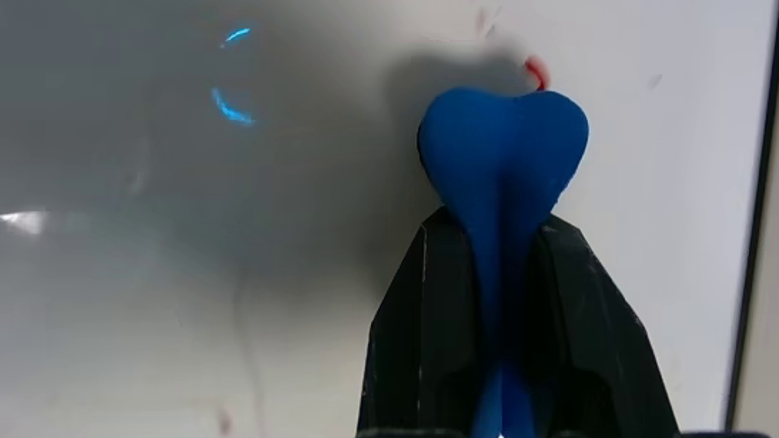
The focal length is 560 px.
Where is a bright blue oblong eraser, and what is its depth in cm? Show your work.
Pixel: (502, 153)
Endpoints: (503, 94), (503, 434)
Apparent size = 434 − 94 = 340 px
True size ≈ 6.9 cm
Distance from the camera = focal length × true size / apparent size = 560 × 6.9 / 340 = 11.4 cm
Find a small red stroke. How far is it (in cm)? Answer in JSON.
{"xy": [535, 70], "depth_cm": 14.7}
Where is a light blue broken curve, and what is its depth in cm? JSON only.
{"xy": [233, 113], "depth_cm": 12.5}
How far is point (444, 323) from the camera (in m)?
0.087
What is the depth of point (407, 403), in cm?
7.7
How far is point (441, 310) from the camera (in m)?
0.089
